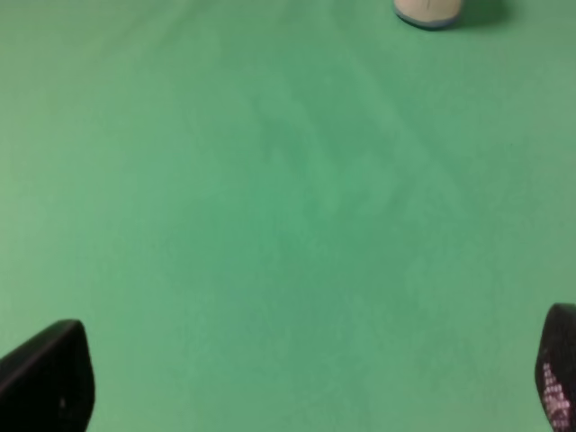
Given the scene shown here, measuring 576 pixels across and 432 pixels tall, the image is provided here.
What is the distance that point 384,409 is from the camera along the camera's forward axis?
0.331 m

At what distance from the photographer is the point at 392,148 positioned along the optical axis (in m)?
0.433

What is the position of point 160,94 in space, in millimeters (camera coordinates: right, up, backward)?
(-108, 101, -467)

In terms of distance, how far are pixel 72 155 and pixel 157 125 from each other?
0.070m

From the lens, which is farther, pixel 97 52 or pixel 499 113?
pixel 97 52

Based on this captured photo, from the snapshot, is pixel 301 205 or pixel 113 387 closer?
pixel 113 387

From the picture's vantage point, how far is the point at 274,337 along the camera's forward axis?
0.355 m

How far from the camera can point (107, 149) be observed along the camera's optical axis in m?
0.437

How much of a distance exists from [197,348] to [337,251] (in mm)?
116

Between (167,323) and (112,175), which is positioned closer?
(167,323)

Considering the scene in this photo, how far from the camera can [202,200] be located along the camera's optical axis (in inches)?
16.18

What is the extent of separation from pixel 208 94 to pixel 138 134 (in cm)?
6.9

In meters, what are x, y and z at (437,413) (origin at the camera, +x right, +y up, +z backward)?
(0.090, -0.120, -0.330)

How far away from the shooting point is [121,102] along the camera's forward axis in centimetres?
46.3

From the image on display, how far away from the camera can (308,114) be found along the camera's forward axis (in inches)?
17.83

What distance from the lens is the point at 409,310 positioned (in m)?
0.363

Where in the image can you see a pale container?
(427, 8)

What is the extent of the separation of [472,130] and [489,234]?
0.311 feet
